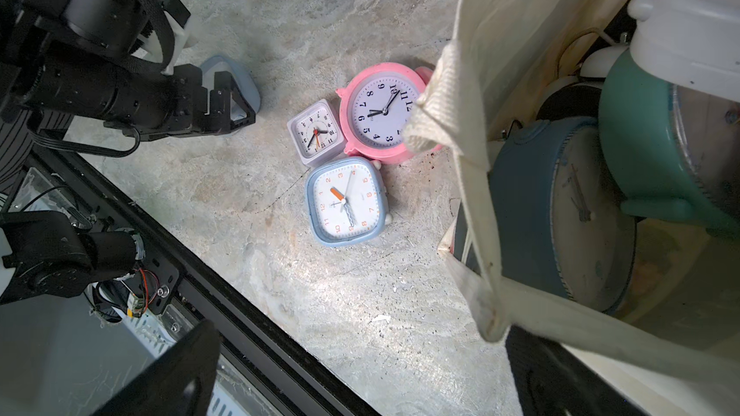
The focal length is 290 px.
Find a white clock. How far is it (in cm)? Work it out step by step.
Position in the image: (314, 129)
Opposite edges: (306, 108), (327, 160)
Size in pixels = √((327 - 306)² + (160 - 108)²) = 56 px
Physical size ≈ 6.8 cm
Distance from the camera = focal length × physical size / size in pixels = 290 × 6.8 / 56 = 35.2 cm
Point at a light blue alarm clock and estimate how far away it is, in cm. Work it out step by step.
Position in the image: (346, 200)
Opposite edges: (308, 210), (386, 193)
Size in pixels = √((386 - 308)² + (210 - 193)²) = 80 px
Physical size ≈ 9.5 cm
Distance from the camera = focal length × physical size / size in pixels = 290 × 9.5 / 80 = 34.4 cm
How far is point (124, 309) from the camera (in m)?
0.425
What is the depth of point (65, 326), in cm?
45.3
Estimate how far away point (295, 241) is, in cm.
38.2
